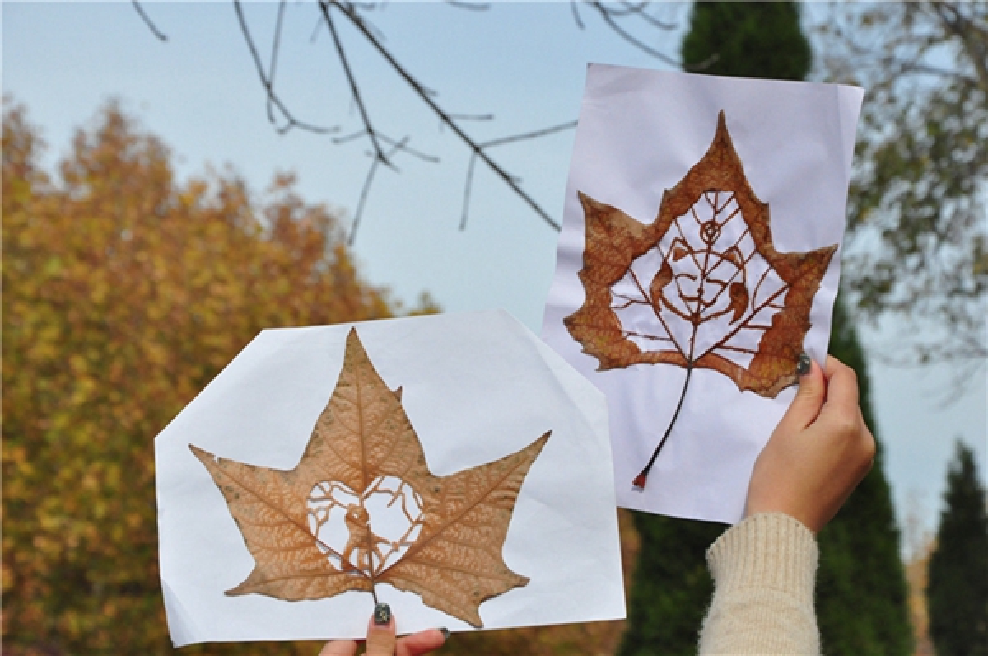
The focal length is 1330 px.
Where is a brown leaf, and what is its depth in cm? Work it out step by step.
Position in the image: (364, 488)
Edges: (193, 452), (506, 531)
Size in the image = √((506 − 193)² + (531 − 452)²) = 323 px
Physical size ≈ 22.7 cm
Distance = focal length × physical size / size in the image = 1330 × 22.7 / 323 = 93.5 cm
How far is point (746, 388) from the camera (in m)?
0.96
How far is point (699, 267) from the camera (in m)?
0.97
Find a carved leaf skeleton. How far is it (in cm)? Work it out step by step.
Position in the image: (699, 284)
Edges: (583, 267), (810, 300)
Size in the image = √((810 − 583)² + (300 − 267)²) = 229 px
Physical size ≈ 16.8 cm
Distance = focal length × physical size / size in the image = 1330 × 16.8 / 229 = 97.6 cm
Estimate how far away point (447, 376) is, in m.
0.94
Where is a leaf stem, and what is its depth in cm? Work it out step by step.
Position in the image: (666, 435)
Edges: (639, 488), (692, 363)
Size in the image = √((692 − 639)² + (488 − 363)²) = 136 px
Physical size ≈ 9.9 cm
Distance = focal length × physical size / size in the image = 1330 × 9.9 / 136 = 96.8 cm
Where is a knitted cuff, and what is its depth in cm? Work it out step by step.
Position in the image: (766, 556)
Edges: (707, 552), (819, 559)
Size in the image = √((819 − 707)² + (559 − 552)²) = 112 px
Physical size ≈ 7.4 cm
Distance = focal length × physical size / size in the image = 1330 × 7.4 / 112 = 87.9 cm
